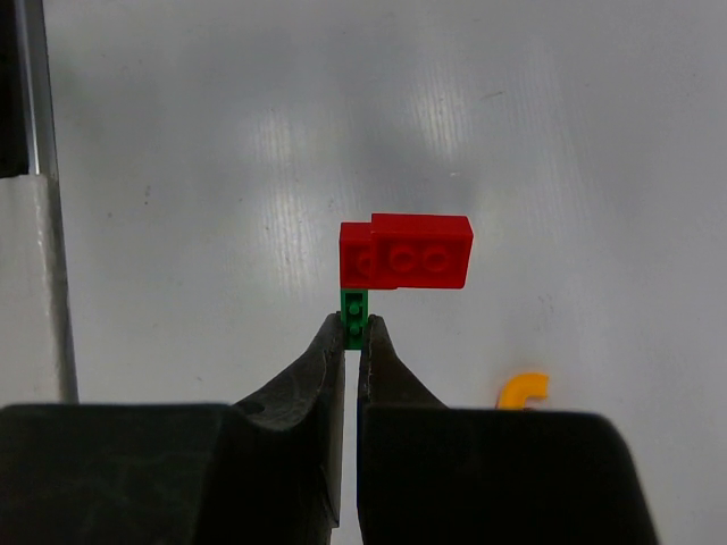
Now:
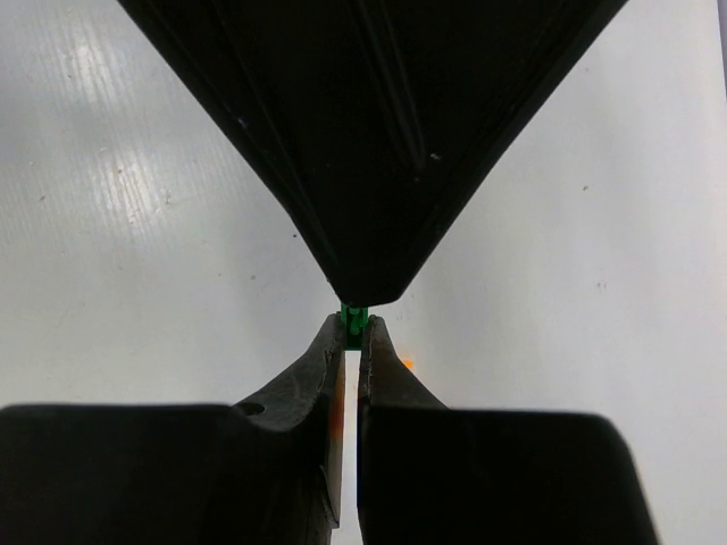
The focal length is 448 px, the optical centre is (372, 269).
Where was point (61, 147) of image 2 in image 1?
[259, 161]
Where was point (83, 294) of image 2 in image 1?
[257, 278]
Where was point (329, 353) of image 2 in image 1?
on the gripper
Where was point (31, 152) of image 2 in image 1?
[238, 165]
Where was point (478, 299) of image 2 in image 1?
[627, 318]
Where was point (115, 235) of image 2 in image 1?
[287, 231]
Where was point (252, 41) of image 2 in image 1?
moved
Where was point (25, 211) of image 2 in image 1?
[227, 209]
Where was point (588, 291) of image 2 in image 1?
out of view
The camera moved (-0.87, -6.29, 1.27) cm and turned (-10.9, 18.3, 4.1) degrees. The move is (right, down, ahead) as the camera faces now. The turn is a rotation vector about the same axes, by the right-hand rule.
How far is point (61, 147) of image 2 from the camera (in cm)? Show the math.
In image 1: (259, 161)
Lens distortion: small
With the camera's turn undone = (259, 161) rotated by (10.9, -18.3, -4.1) degrees = (57, 55)
Shift in y = 55 - 147 = -92 px
Pixels from centre = 55 - 269 = -214 px
Depth = (focal length * move down - pixels from centre * move ahead) / shift = (448 * (-6.29) - (-214) * 1.27) / (-92) = (-2817.92 - (-271.78)) / (-92) = -2546.14 / (-92) = 27.7 cm
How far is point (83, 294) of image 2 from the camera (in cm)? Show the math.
In image 1: (257, 278)
Lens distortion: small
With the camera's turn undone = (257, 278) rotated by (10.9, -18.3, -4.1) degrees = (79, 202)
Shift in y = 202 - 294 = -92 px
Pixels from centre = 202 - 269 = -67 px
Depth = (focal length * move down - pixels from centre * move ahead) / shift = (448 * (-6.29) - (-67) * 1.27) / (-92) = (-2817.92 - (-85.09)) / (-92) = -2732.83 / (-92) = 29.7 cm
